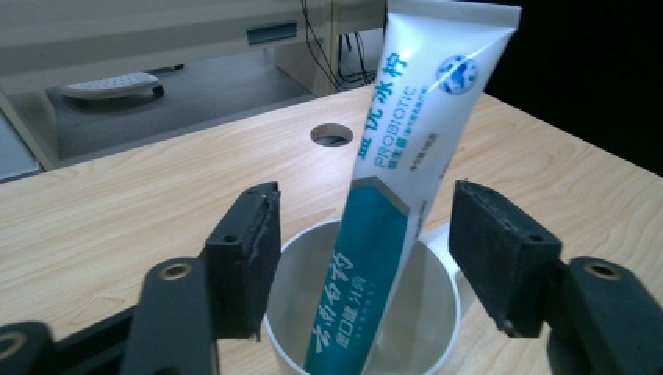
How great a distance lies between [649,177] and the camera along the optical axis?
13.69 inches

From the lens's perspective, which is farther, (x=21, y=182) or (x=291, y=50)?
(x=291, y=50)

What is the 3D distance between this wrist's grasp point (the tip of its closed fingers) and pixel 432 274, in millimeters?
55

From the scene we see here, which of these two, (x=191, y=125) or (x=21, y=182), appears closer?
(x=21, y=182)

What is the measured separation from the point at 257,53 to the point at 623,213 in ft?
7.31

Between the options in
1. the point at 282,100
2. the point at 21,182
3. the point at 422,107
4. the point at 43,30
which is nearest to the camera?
the point at 422,107

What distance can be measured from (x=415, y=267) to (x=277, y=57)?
2.06 meters

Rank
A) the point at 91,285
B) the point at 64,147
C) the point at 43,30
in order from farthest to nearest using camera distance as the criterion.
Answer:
the point at 64,147
the point at 43,30
the point at 91,285

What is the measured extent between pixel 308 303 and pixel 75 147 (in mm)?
1593

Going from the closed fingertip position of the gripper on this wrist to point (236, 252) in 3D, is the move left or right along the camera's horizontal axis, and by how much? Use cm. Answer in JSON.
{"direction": "left", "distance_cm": 3.0}

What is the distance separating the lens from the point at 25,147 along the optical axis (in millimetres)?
1104

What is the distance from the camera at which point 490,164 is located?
1.169 feet

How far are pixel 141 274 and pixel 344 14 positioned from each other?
149.4 cm

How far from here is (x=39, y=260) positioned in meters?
0.25

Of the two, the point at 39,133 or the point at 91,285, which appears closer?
the point at 91,285

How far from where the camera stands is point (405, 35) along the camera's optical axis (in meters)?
0.09

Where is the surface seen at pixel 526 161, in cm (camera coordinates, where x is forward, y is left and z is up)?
(36.3, -21.2, 2.7)

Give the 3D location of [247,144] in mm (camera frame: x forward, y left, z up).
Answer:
(373, 90, 47)

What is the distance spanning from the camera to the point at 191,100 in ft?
5.56

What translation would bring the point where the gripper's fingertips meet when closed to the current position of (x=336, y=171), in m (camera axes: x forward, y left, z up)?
(0.230, 0.004, 0.023)

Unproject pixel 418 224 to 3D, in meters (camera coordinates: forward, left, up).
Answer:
(0.109, -0.028, -0.012)

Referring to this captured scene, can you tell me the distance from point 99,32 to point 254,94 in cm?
78.4

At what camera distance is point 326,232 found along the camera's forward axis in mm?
155

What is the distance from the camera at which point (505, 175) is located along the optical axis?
34.3 centimetres

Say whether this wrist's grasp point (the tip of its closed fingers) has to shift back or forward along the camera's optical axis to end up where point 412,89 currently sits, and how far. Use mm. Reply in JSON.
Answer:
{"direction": "back", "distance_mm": 24}

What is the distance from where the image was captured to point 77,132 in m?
1.45

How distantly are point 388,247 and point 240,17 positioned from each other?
4.525 ft
